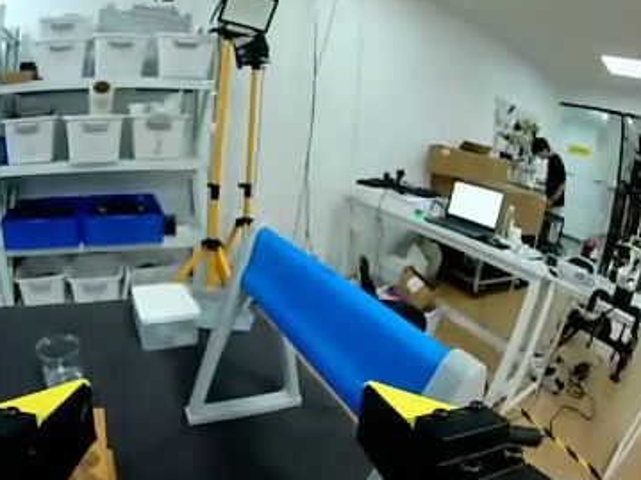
what is distance of the spot at pixel [365, 116] to the camera
=> The scene depth at the spot at pixel [365, 116] is 2.90 metres.
I'd like the distance from the camera to the spot at pixel [350, 122].
=> In camera coordinates, the spot at pixel [350, 122] has a depth of 2.84 metres.
Camera distance of the spot at pixel [300, 61]?
=> Relative to the camera, the spot at pixel [300, 61] sits at a depth of 2.49 metres.
